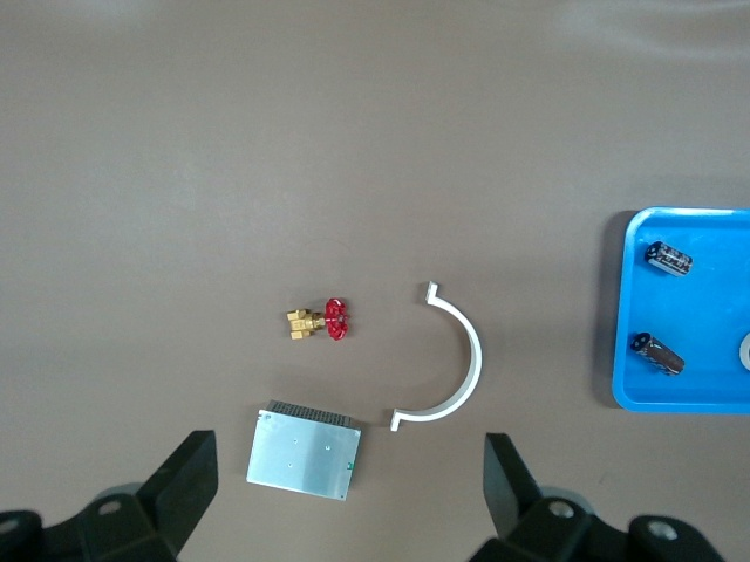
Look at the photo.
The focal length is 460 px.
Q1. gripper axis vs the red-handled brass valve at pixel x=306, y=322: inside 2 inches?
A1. no

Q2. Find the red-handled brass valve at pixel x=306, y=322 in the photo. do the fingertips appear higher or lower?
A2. The fingertips are lower in the photo.

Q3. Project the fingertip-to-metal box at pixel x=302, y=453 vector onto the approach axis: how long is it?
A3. 15.5 inches along the approach axis.

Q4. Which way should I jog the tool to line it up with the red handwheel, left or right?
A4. Left.

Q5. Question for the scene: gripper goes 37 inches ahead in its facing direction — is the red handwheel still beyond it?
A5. no

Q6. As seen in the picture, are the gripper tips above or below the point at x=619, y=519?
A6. The gripper tips appear above the point at x=619, y=519 in the picture.

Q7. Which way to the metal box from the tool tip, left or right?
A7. Left, no doubt.

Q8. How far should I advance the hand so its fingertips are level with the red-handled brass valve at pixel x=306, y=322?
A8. Close to 15.9 inches.

